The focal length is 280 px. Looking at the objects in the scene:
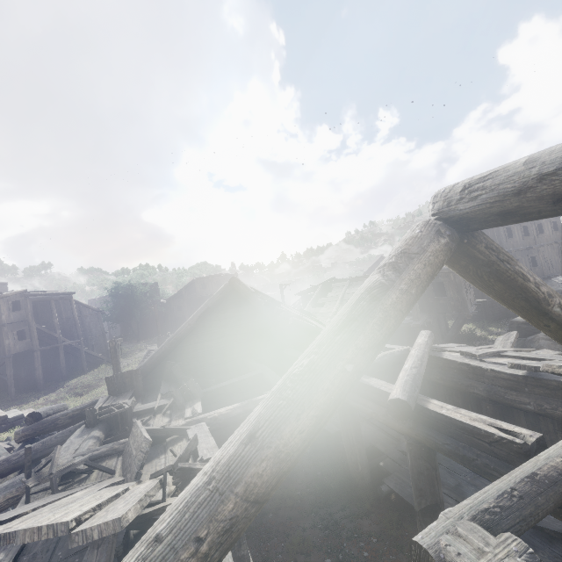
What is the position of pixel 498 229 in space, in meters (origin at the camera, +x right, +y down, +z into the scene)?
(17.95, -4.24, 23.20)

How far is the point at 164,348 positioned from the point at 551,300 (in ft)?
33.1

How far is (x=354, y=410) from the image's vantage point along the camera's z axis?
7.65 m

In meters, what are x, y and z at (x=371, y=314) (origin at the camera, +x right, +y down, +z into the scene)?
(0.67, 0.25, 2.08)

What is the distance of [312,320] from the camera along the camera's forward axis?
349 inches

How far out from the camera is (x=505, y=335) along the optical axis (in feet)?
29.7

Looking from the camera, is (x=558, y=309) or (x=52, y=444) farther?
(x=52, y=444)

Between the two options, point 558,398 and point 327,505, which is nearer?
point 558,398

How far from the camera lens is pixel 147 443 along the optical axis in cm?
407

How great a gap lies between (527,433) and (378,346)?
3.69 m

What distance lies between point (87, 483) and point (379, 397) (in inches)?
223

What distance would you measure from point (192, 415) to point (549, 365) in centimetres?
686

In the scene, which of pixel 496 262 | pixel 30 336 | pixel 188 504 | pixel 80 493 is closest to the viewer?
pixel 188 504

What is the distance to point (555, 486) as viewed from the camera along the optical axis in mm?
3064

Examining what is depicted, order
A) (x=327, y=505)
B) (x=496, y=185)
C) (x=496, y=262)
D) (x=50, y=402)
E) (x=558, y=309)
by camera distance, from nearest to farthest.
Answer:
(x=496, y=185), (x=496, y=262), (x=558, y=309), (x=327, y=505), (x=50, y=402)

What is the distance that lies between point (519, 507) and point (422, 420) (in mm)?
2395

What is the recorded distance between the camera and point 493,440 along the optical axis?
4066mm

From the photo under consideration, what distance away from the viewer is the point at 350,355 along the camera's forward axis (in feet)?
6.45

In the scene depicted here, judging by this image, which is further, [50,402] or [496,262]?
[50,402]

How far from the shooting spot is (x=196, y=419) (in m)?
6.11

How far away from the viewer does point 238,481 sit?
1.67 metres

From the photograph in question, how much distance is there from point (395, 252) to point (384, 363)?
6563 mm

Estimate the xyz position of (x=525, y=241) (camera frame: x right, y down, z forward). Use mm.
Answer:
(21119, -3374, 24266)
